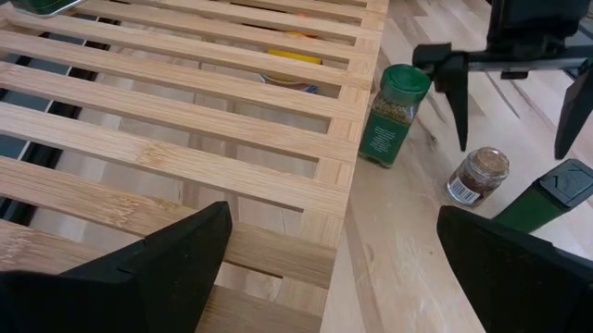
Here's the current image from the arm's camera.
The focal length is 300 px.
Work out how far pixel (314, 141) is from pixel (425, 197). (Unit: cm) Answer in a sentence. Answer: The segment joining pixel (314, 141) and pixel (425, 197) has a length of 23.1 centimeters.
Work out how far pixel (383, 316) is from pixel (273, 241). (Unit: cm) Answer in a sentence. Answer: The segment joining pixel (383, 316) and pixel (273, 241) has a length of 18.7 centimeters.
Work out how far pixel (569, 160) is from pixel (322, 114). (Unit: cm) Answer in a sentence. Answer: The segment joining pixel (569, 160) and pixel (322, 114) has a length of 24.5 centimeters.
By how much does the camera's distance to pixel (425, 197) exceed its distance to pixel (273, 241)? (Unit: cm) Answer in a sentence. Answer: Along the depth axis, pixel (425, 197) lies beyond pixel (273, 241) by 21.4 centimeters.
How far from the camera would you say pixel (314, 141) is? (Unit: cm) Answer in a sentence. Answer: The distance from the camera to pixel (314, 141) comes out to 13.6 centimeters.
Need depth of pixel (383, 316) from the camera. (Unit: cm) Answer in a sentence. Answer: The range from the camera to pixel (383, 316) is 24.8 centimeters.
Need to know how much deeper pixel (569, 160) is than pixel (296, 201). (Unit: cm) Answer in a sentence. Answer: Pixel (569, 160) is farther from the camera than pixel (296, 201) by 13.7 centimeters.
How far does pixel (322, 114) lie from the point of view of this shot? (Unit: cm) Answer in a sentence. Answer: The distance from the camera to pixel (322, 114) is 14.8 centimeters.
